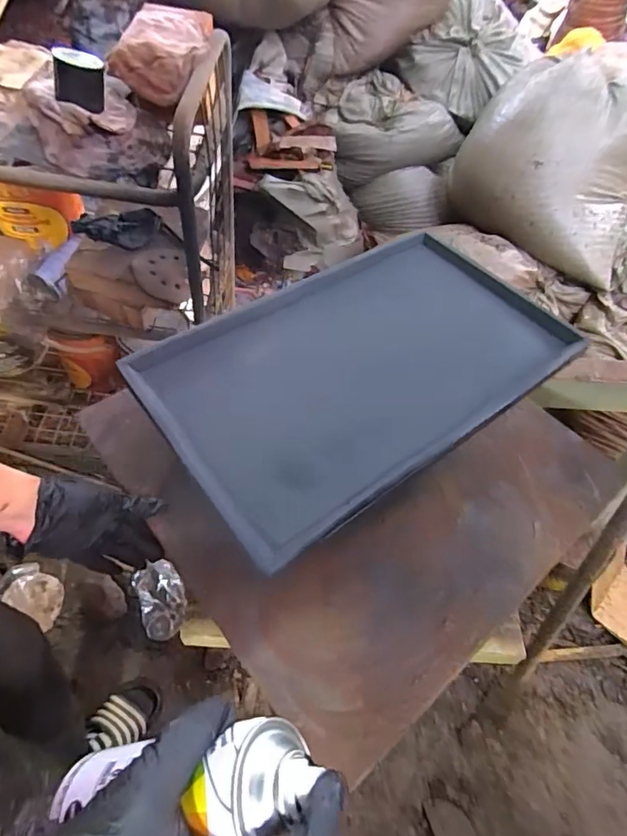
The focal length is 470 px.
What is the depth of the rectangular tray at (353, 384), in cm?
45.1
